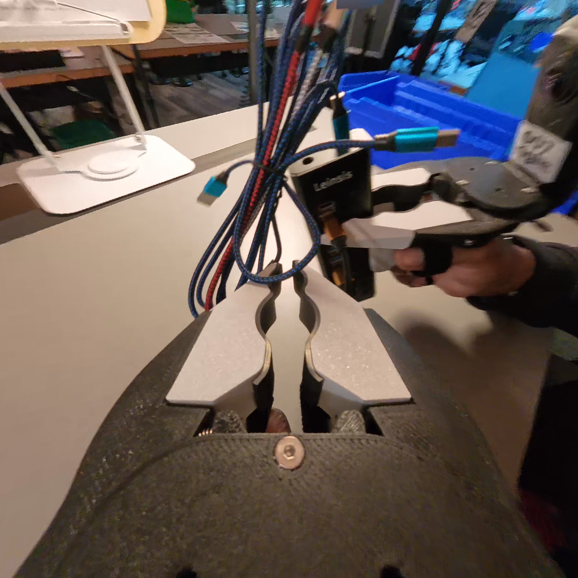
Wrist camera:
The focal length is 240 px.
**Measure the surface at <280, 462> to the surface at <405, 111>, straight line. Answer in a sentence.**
The distance of the surface at <280, 462> from the surface at <405, 111> is about 75.6 cm.

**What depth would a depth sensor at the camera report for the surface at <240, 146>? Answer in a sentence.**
The image puts the surface at <240, 146> at a depth of 50.9 cm.

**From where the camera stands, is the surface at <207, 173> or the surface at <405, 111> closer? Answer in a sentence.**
Looking at the surface at <207, 173> and the surface at <405, 111>, what sits nearer the lens is the surface at <207, 173>.

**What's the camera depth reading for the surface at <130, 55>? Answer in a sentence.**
Along the camera's viewing axis, the surface at <130, 55> is 121.9 cm out.

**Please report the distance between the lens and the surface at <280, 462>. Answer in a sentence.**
The distance from the camera to the surface at <280, 462> is 5.1 cm.

